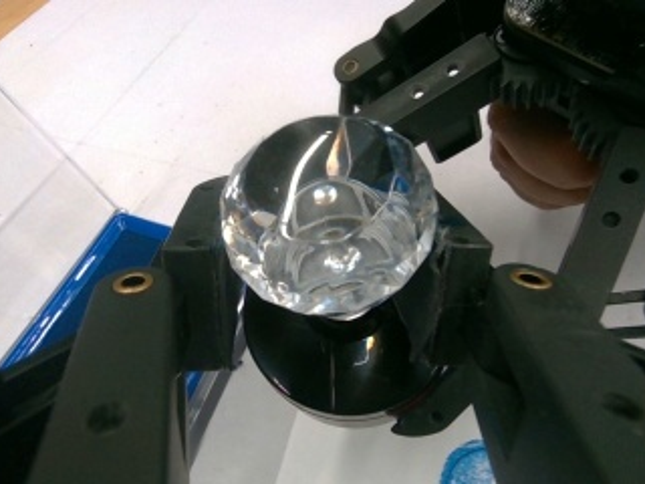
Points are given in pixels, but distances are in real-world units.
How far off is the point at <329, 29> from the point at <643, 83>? 0.298m
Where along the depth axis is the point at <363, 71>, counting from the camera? 0.133m
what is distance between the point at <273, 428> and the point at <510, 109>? 0.150m
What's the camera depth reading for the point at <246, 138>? 0.282m
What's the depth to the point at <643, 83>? 0.102m
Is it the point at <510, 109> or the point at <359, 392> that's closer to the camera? the point at <359, 392>
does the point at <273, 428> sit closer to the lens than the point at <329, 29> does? yep
